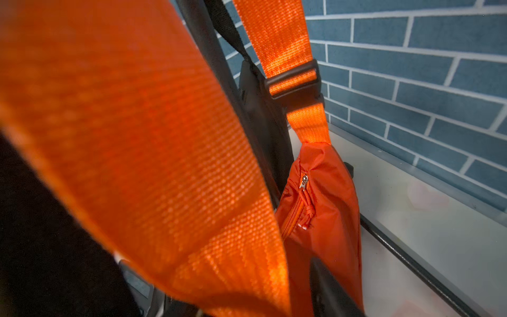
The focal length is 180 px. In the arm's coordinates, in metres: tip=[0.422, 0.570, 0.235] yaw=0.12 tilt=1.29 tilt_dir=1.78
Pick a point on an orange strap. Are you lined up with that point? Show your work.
Orange strap: pixel (273, 20)
Spot straight below the gripper: below the image
Offset right in the image ~ 0.035 m
Offset up in the image ~ 0.116 m
Image right, in the arm's axes = (cos(yaw), sin(yaw)) = (cos(0.12), sin(0.12)) = (0.993, 0.120)
Image up, in the arm's axes = (-sin(yaw), cos(yaw)) = (-0.120, 0.993)
Move = offset right * image right + offset up * image up = 0.035 * (0.993, 0.120) + 0.116 * (-0.120, 0.993) = (0.021, 0.119) m
Goal = tip + move = (0.422, 0.570) + (0.021, 0.119) = (0.443, 0.689) m
Distance to move = sqrt(0.021**2 + 0.119**2) = 0.121 m
Lined up (within 0.02 m)? 0.121 >= 0.02, so no
